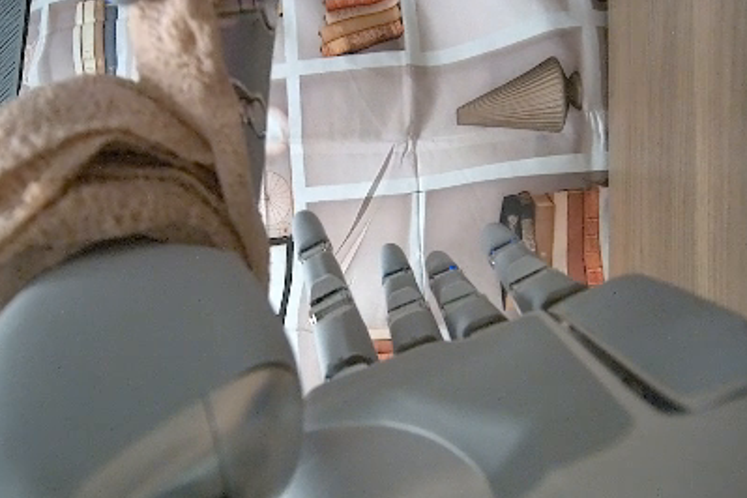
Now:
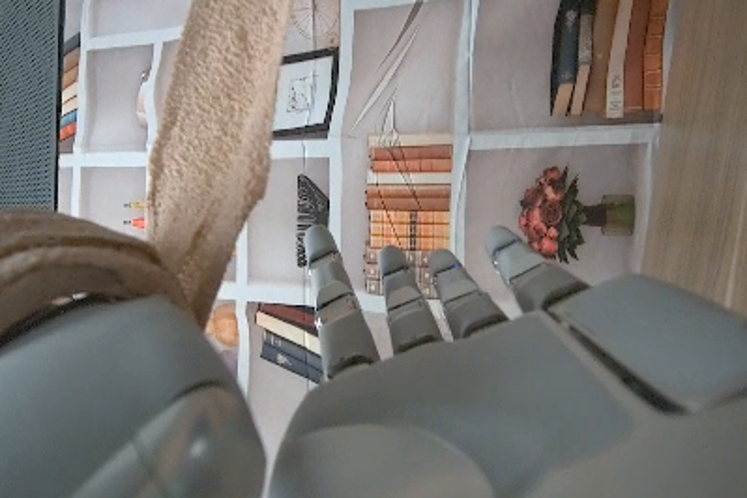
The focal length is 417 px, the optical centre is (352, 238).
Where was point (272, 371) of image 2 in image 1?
out of view
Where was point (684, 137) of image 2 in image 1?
hidden
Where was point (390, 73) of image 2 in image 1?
[344, 266]
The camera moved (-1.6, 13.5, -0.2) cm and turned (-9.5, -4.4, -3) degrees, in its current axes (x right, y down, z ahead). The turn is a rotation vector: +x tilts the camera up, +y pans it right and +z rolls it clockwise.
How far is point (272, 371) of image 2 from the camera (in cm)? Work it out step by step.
In image 1: out of view, so can't triangulate
Depth ≈ 58.3 cm
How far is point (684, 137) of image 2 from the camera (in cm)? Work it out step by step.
In image 1: hidden, so can't triangulate
Depth ≈ 37.9 cm
